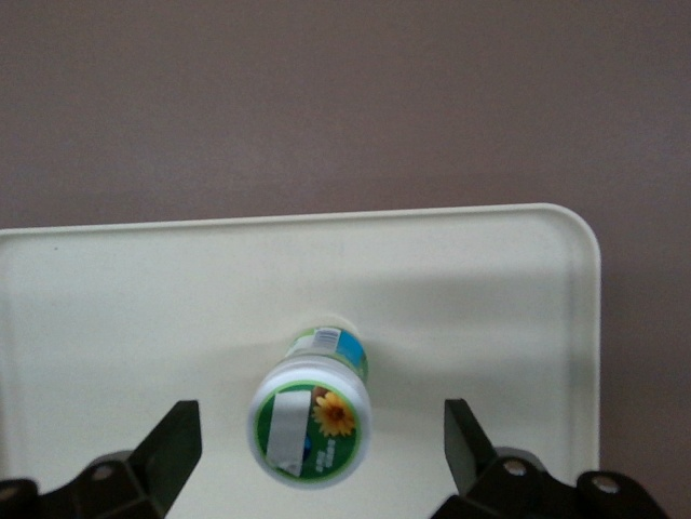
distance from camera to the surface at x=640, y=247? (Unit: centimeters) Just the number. 24.9
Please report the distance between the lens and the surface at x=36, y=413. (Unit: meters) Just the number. 0.273
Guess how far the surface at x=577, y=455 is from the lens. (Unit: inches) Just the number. 10.2
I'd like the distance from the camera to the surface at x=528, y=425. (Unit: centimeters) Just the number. 26.0
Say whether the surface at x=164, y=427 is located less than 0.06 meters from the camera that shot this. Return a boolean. false
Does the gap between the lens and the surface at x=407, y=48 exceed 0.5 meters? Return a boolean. false
